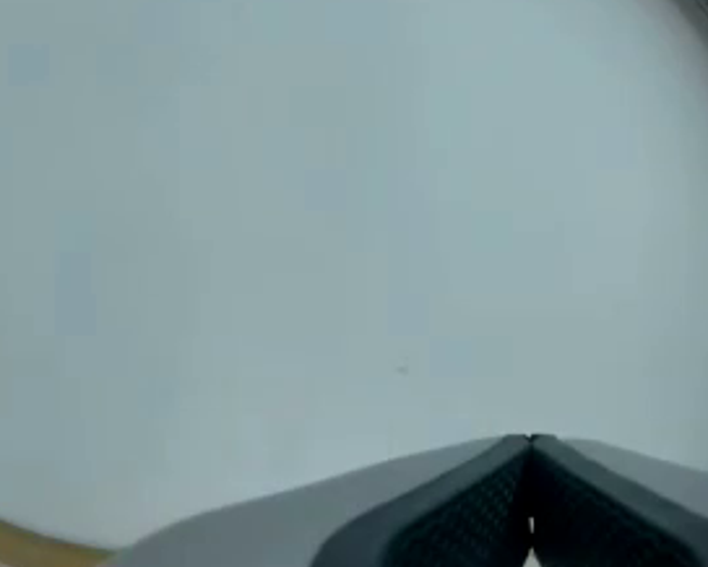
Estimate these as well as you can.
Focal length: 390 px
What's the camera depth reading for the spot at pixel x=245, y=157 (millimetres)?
650 mm

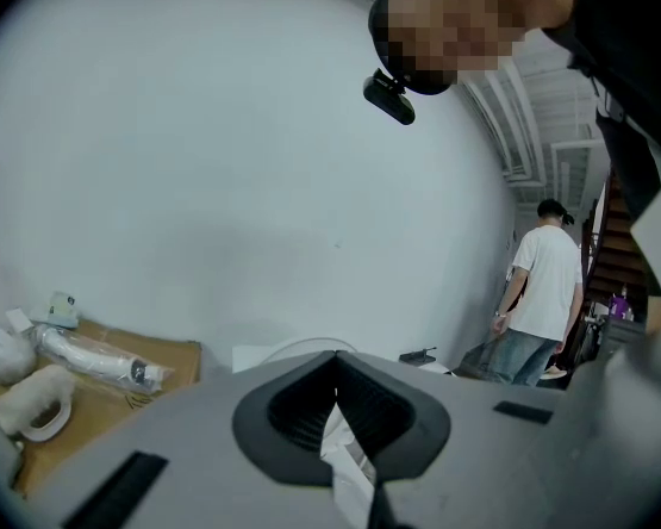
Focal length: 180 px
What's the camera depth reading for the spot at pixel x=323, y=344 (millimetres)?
393 mm

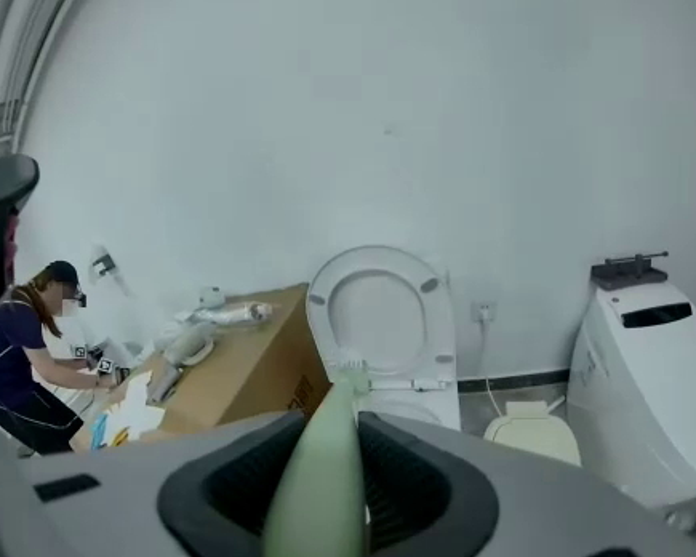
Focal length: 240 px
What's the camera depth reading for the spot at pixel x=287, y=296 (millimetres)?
823 mm

